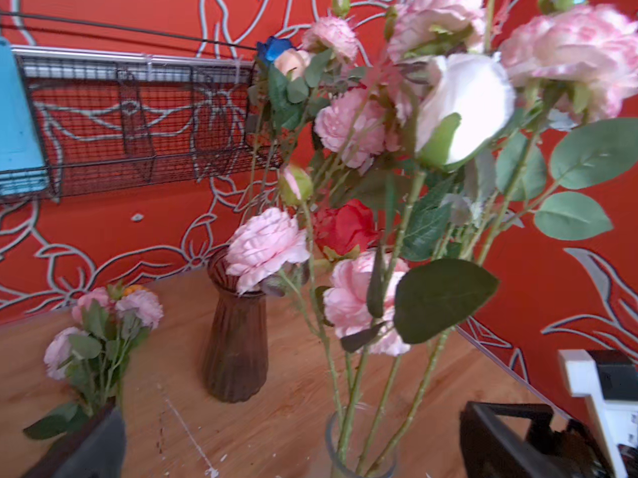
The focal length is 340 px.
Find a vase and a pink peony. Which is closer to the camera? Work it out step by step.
Vase: at (236, 353), depth ≈ 47.3 cm
Pink peony: at (266, 244), depth ≈ 26.6 cm
Depths: 26.6 < 47.3
Answer: pink peony
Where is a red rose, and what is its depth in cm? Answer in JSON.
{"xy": [347, 225], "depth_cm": 33.0}
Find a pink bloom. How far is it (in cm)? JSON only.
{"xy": [447, 8], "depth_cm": 23.0}
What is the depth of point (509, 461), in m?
0.071
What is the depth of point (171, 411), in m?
0.492
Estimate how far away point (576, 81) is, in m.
0.189
